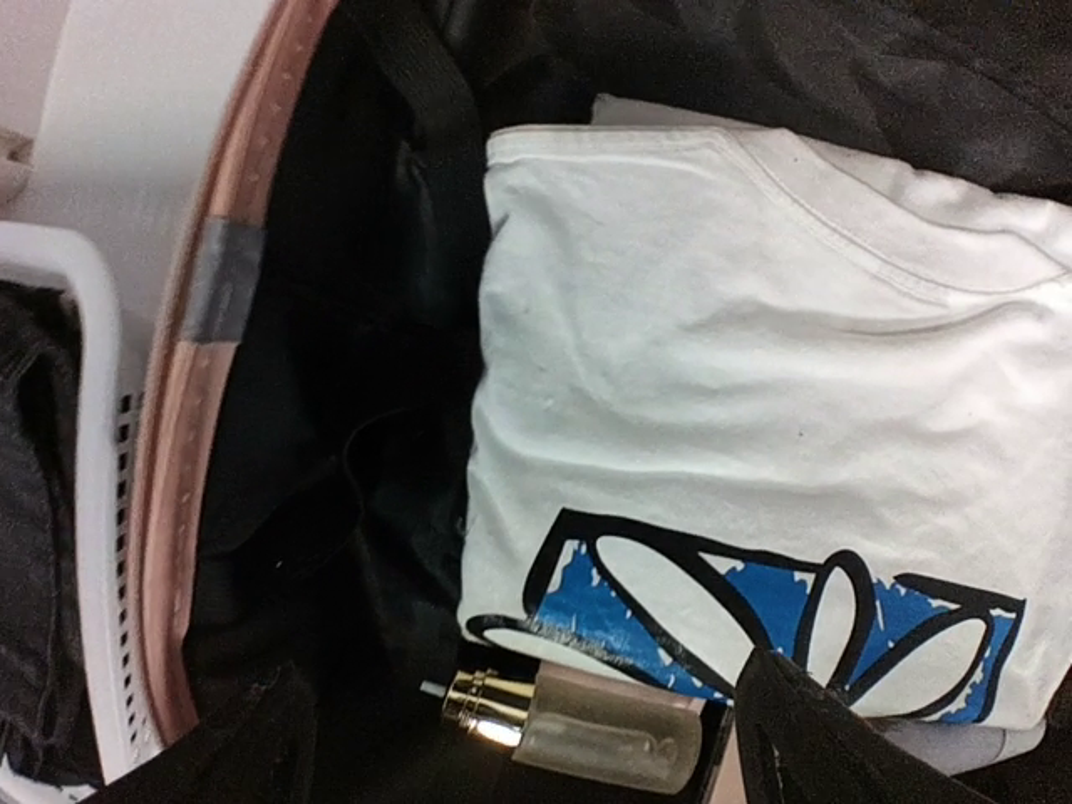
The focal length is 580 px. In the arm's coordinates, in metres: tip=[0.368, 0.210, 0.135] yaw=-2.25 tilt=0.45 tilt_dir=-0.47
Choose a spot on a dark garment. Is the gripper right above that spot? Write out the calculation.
Dark garment: pixel (36, 484)
Where the gripper would land: (554, 549)
Error right in the picture: about -0.170 m
Error up in the picture: about 0.025 m
Picture right, in the arm's axes = (cos(yaw), sin(yaw)) = (cos(-2.25), sin(-2.25)) = (-0.628, -0.778)
Picture up, in the arm's axes = (-sin(yaw), cos(yaw)) = (0.778, -0.628)
Move = error right * picture right + error up * picture up = -0.170 * (-0.628, -0.778) + 0.025 * (0.778, -0.628) = (0.126, 0.117) m
Target = tip + move = (0.368, 0.210) + (0.126, 0.117) = (0.494, 0.327) m
Length of the move = sqrt(0.126^2 + 0.117^2) = 0.172 m
Lined up (within 0.02 m)? 0.172 >= 0.02, so no
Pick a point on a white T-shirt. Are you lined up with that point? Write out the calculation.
White T-shirt: pixel (773, 406)
Where the gripper would land: (554, 549)
Error right in the picture: about 0.079 m
Error up in the picture: about 0.047 m
Picture right, in the arm's axes = (cos(yaw), sin(yaw)) = (cos(-2.25), sin(-2.25)) = (-0.628, -0.778)
Picture up, in the arm's axes = (-sin(yaw), cos(yaw)) = (0.778, -0.628)
Move = error right * picture right + error up * picture up = 0.079 * (-0.628, -0.778) + 0.047 * (0.778, -0.628) = (-0.013, -0.091) m
Target = tip + move = (0.368, 0.210) + (-0.013, -0.091) = (0.355, 0.119) m
Length of the move = sqrt((-0.013)^2 + (-0.091)^2) = 0.092 m
Lined up (within 0.02 m)? 0.092 >= 0.02, so no
